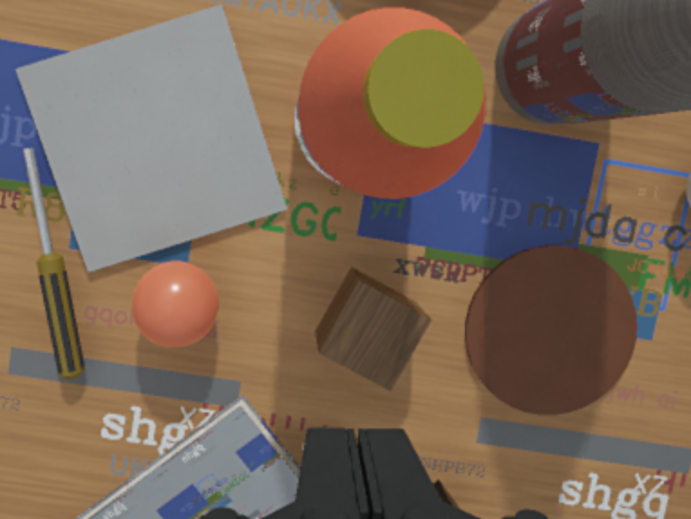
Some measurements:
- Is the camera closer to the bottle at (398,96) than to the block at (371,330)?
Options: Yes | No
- Yes
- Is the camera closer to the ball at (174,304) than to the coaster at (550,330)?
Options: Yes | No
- Yes
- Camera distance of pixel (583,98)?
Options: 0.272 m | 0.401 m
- 0.272 m
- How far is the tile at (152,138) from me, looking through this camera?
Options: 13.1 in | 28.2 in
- 13.1 in
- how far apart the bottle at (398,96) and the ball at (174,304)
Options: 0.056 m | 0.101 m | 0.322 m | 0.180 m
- 0.180 m
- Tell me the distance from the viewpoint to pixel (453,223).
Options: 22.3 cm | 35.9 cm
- 35.9 cm
